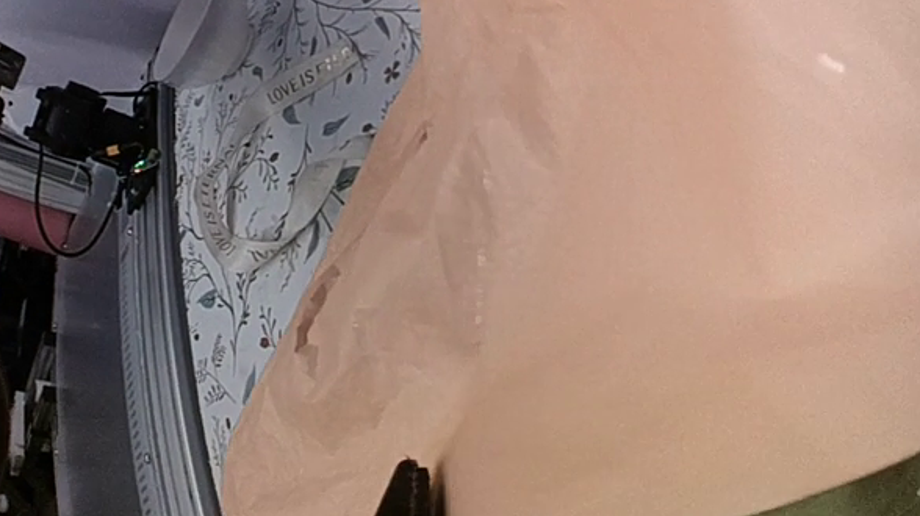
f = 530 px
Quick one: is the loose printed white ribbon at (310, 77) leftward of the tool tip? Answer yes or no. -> yes
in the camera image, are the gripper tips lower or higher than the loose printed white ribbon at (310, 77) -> lower
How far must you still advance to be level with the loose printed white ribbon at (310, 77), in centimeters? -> about 30 cm
